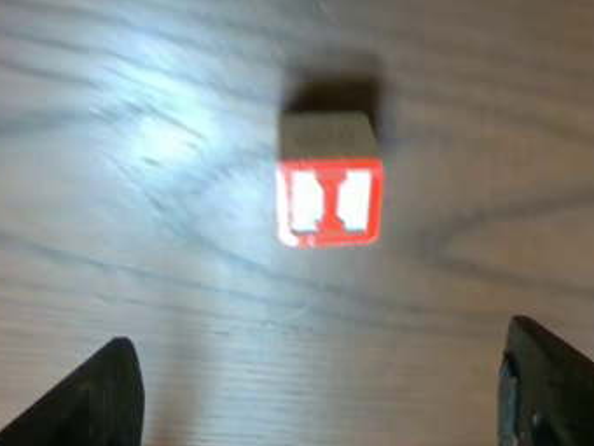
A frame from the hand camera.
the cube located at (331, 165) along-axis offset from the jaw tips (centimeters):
7.0
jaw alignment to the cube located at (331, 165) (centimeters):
0.6 right, then 0.8 up
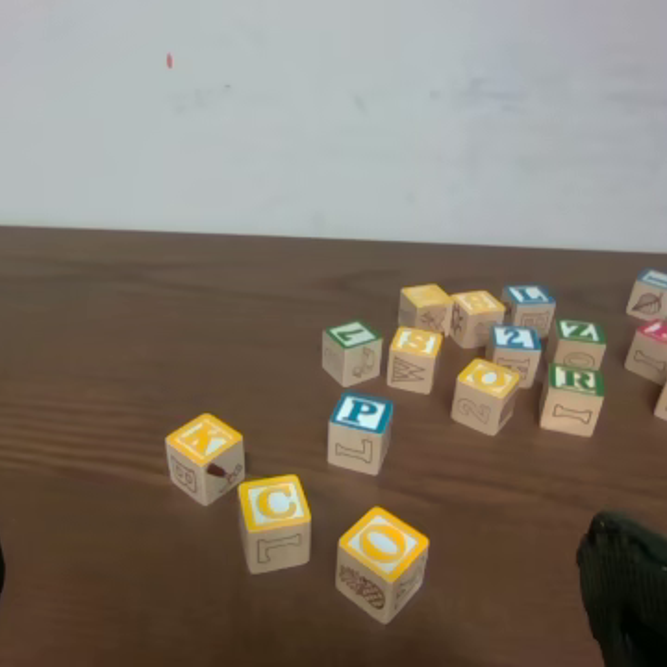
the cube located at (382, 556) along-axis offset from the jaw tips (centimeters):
11.5
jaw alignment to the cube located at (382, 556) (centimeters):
4.1 right, then 12.3 down
